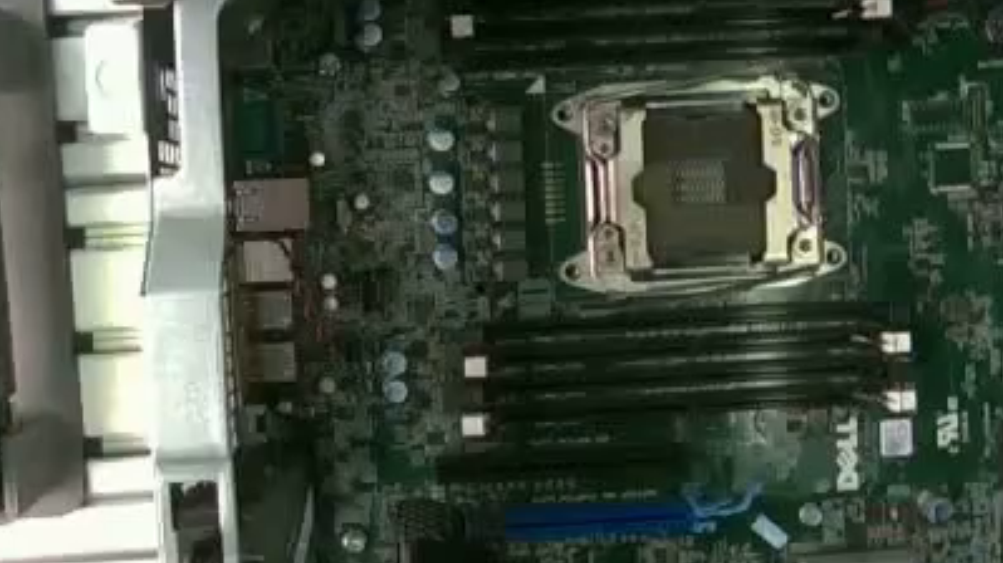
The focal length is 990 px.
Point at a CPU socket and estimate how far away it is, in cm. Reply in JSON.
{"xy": [700, 169], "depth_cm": 35.0}
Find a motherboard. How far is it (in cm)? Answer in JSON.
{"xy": [662, 252], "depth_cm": 35.1}
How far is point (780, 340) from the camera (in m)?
0.35
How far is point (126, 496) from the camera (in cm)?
37.1
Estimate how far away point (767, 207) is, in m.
0.35
